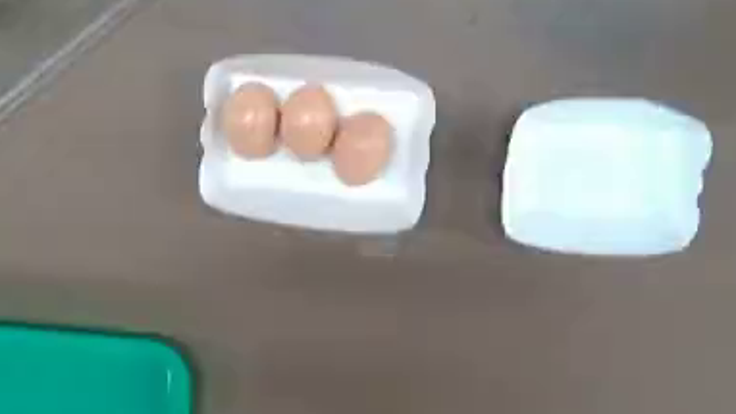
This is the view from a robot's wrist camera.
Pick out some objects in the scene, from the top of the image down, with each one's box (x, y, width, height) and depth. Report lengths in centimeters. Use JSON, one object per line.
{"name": "white egg carton", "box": [198, 54, 237, 181], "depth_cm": 57.7}
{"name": "brown egg", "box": [220, 83, 59, 77], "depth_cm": 54.2}
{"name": "brown egg", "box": [279, 85, 60, 75], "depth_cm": 54.2}
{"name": "white egg carton", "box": [501, 98, 212, 158], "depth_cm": 56.8}
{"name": "brown egg", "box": [331, 112, 64, 75], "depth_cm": 54.6}

